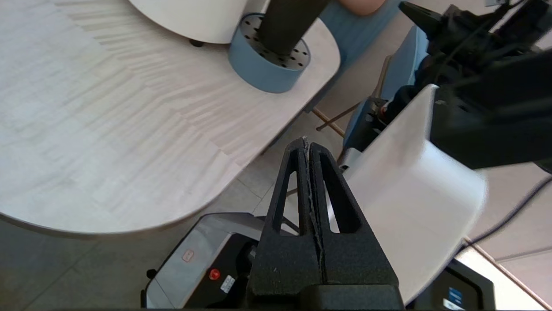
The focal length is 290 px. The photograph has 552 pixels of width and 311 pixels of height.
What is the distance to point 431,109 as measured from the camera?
0.24m

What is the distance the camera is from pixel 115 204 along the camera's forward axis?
0.898 ft

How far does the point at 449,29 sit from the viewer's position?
1.504 ft

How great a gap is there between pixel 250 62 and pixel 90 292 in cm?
86.8

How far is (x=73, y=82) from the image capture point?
0.33 metres

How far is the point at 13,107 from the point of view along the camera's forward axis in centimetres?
28.1

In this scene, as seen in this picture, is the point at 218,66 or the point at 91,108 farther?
the point at 218,66

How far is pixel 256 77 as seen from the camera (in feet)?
1.37

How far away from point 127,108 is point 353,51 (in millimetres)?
1119

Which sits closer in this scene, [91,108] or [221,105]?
[91,108]

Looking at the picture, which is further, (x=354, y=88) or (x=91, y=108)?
(x=354, y=88)

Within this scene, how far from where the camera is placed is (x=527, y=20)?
16.42 inches

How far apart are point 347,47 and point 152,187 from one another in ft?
3.80

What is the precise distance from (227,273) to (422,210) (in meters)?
0.67

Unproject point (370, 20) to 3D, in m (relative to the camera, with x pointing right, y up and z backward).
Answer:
(0.376, 0.536, -1.140)

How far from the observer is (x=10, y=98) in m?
0.28

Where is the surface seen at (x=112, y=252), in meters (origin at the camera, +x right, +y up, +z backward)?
(-0.531, -0.316, -0.927)

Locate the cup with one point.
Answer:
(289, 20)
